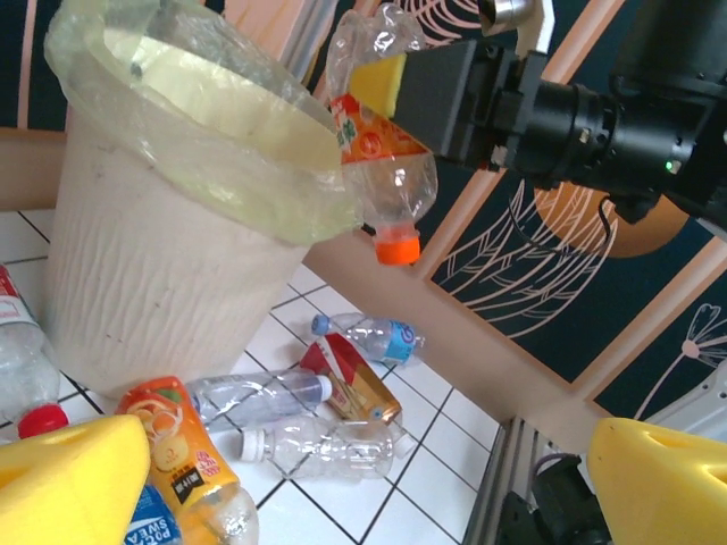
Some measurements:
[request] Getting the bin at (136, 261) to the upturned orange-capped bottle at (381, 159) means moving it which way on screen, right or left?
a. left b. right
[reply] b
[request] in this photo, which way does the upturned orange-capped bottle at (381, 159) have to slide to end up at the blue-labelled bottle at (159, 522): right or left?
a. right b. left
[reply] b
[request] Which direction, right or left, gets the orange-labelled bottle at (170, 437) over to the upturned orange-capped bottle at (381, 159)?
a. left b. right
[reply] b
